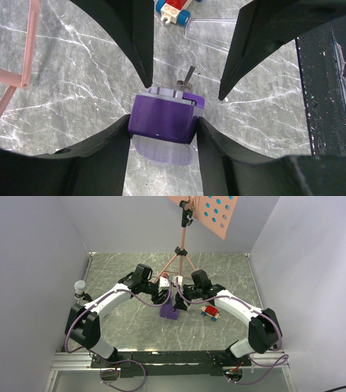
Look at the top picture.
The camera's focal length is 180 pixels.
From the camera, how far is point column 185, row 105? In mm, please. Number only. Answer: 109
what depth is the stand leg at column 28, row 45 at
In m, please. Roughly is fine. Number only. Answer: 0.24
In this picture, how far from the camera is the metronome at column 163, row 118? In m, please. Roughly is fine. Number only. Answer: 0.11
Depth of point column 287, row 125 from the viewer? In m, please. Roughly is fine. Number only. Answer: 0.30
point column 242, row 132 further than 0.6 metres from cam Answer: Nope.
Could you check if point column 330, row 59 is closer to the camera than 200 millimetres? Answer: Nope.
